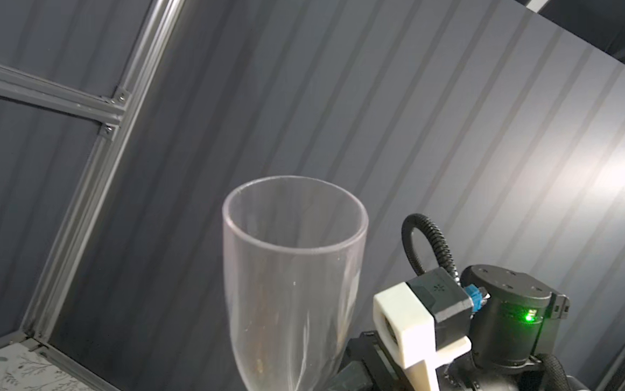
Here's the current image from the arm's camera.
**What's the distance to the spot at x=252, y=91 from the camera position? In inches, please. Return JSON.**
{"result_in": 27.3}

**What distance is the spot at x=497, y=141 from the camera at? In inches, please. Return JSON.**
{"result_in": 24.1}

**So how far away from us is the spot at x=315, y=27 in this picture? In inches, please. Return JSON.**
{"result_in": 26.3}

**Depth to the spot at x=65, y=13, please. In inches, please. Return JSON.**
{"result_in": 22.3}

**What's the straight distance from the spot at x=65, y=13 over to the spot at x=252, y=91? In inches, please. Return JSON.**
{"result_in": 11.0}

**Which sits in front relative to the camera, the spot at x=216, y=120 or the spot at x=463, y=325? Return JSON.**
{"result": "spot at x=463, y=325"}

**depth of the spot at x=206, y=301
In inches, please. Return JSON.**
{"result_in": 28.3}

